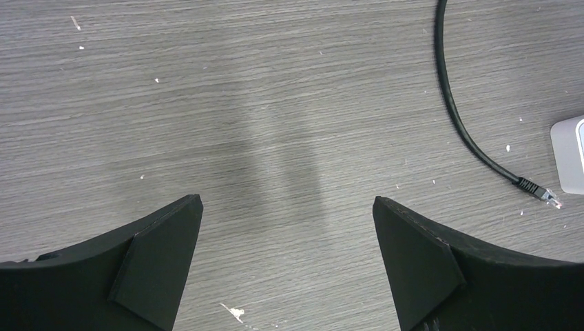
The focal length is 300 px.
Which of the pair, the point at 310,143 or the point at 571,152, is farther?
the point at 571,152

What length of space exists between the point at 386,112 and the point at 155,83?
0.606 ft

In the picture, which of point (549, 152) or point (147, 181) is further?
point (549, 152)

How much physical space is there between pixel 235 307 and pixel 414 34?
0.270 metres

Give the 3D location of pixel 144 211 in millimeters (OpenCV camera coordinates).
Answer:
(-110, 34, 220)

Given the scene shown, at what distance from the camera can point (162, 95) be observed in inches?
8.72

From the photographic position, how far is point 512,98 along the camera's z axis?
269 millimetres

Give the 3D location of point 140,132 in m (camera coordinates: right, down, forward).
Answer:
(-0.112, -0.025, 0.219)

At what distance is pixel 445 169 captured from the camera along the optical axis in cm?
25.9

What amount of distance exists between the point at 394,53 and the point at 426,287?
212 mm

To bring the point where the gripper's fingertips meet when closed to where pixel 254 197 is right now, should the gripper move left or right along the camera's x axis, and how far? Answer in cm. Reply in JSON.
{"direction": "left", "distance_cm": 2.6}

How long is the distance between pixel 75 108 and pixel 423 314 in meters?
0.247

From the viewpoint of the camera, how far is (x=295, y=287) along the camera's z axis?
23.9 cm

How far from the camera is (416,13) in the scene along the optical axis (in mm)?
253

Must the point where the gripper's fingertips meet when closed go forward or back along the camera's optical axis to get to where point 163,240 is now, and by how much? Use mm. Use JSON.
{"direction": "back", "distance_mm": 43}

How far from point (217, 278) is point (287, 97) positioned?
15.1 centimetres

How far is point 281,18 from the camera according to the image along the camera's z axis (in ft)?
0.770

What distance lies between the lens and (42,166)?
0.209 m

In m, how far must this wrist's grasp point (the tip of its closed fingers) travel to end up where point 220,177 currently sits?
0.095

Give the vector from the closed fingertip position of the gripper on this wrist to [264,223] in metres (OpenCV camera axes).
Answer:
(-0.018, 0.027, 0.086)

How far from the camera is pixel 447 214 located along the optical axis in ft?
0.854

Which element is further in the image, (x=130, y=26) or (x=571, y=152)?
(x=571, y=152)

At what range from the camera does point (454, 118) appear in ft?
0.846

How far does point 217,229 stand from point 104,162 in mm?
96

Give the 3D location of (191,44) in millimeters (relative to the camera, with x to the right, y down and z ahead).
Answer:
(-76, -92, 224)
